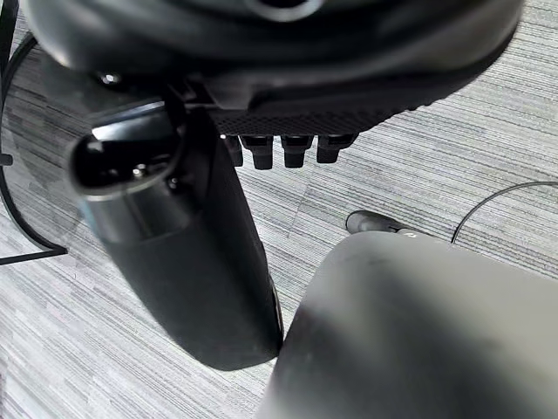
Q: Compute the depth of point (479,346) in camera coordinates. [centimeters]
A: About 7.6 centimeters.
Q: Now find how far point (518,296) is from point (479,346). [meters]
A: About 0.033 meters.
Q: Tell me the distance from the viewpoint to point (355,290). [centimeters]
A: About 10.0 centimeters.
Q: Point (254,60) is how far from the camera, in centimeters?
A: About 4.4 centimeters.
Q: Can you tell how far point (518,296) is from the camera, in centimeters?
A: About 9.2 centimeters.
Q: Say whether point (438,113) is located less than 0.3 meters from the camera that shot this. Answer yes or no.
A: No.
